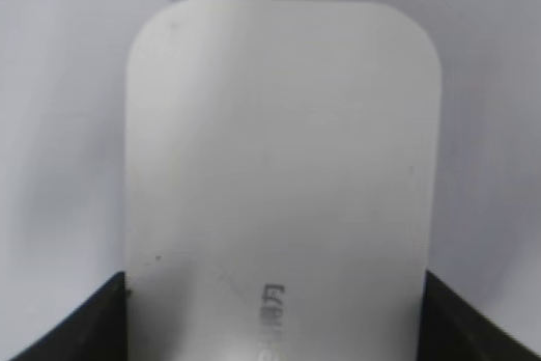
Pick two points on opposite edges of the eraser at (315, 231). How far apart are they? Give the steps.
Actual span ≈ 6.0 cm
Edge pixels: (125, 230), (429, 233)
Apparent span = √((429 − 125)² + (233 − 230)²) = 304 px
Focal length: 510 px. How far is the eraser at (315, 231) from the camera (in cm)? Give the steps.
Distance from the camera = focal length × actual span / apparent span = 510 × 6.0 / 304 = 10.1 cm
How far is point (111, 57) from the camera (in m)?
0.128
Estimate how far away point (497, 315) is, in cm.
15.5
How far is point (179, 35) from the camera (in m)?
0.098
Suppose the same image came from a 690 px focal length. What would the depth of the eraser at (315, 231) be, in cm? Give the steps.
Distance from the camera = focal length × actual span / apparent span = 690 × 6.0 / 304 = 13.6 cm
